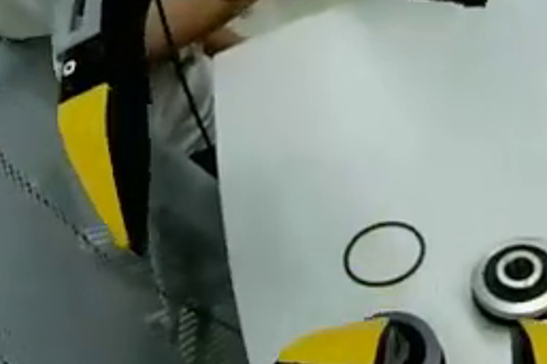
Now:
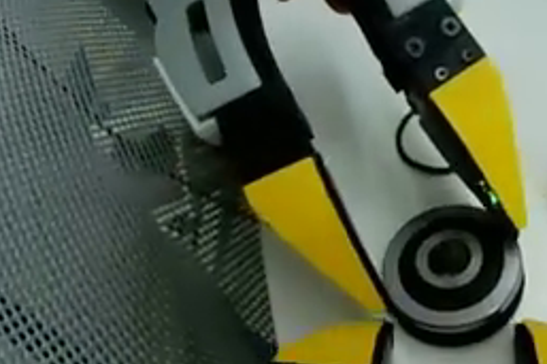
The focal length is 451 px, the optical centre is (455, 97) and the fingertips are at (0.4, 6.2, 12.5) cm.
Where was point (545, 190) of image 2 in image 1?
[461, 293]
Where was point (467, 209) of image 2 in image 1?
[397, 314]
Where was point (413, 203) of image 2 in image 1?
[359, 309]
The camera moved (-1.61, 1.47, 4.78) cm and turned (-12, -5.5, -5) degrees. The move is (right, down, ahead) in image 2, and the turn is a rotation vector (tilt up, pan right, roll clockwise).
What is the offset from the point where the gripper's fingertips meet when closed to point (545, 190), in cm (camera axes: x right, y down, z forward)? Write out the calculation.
Match in image 1: (461, 293)
Lens distortion: large, but it has little effect on this depth
Without the rotation = (461, 293) rotated by (12, 5.5, 5) degrees = (491, 191)
Shift in x = 491 - 545 = -54 px
Pixels from centre = 491 - 455 = 36 px
Depth = (focal length * move right - pixels from centre * move ahead) / shift = (451 * (-1.61) - 36 * 4.78) / (-54) = (-726.11 - 172.08) / (-54) = -898.19 / (-54) = 16.6 cm
Right of the camera = (x - centre x) * depth / focal length = (545 - 455) * 16.6 / 451 = 3.3 cm
Down from the camera = (y - centre y) * depth / focal length = (190 - 97) * 16.6 / 451 = 3.4 cm
From the fingertips = (right, down, depth) - fingertips = (3.3, 3.4, 16.6) - (0.4, 6.2, 12.5) = (2.9, -2.8, 4.1) cm
Would the fingertips close on that exact spot? no
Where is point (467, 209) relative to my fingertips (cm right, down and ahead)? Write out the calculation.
Match in image 1: (397, 314)
Lens distortion: too large to triangulate
Depth: about 13.8 cm
Right of the camera = (x - centre x) * depth / focal length = (467 - 455) * 13.8 / 451 = 0.4 cm
Down from the camera = (y - centre y) * depth / focal length = (209 - 97) * 13.8 / 451 = 3.4 cm
From the fingertips = (right, down, depth) - fingertips = (0.4, 3.4, 13.8) - (0.4, 6.2, 12.5) = (0.0, -2.8, 1.3) cm
Would the fingertips close on that exact spot? no
